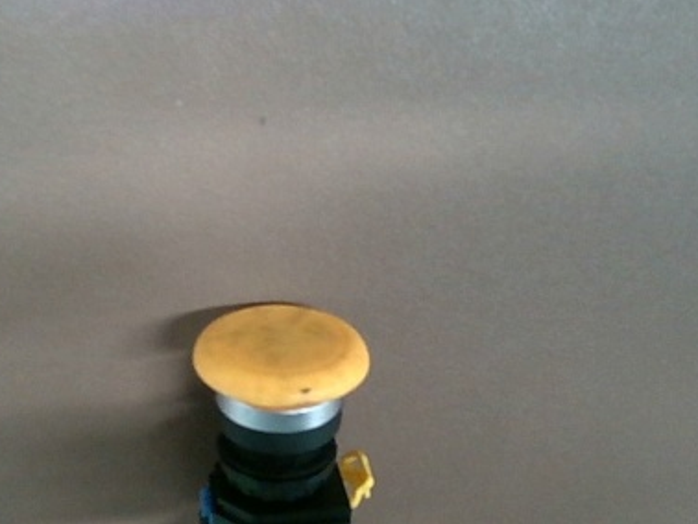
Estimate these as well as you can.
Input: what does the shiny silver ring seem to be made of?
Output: metal, by the look of it
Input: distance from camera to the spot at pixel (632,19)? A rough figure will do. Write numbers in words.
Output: Seven inches.
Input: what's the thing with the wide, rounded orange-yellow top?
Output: it looks like a mushroom-style push button.
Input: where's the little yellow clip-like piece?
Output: it's next to the black body, on its right side.
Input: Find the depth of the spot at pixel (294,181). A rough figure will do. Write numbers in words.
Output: Six inches.
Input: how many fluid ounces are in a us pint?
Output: 16 fluid ounces
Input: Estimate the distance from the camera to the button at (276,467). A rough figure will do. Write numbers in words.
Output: Six inches.
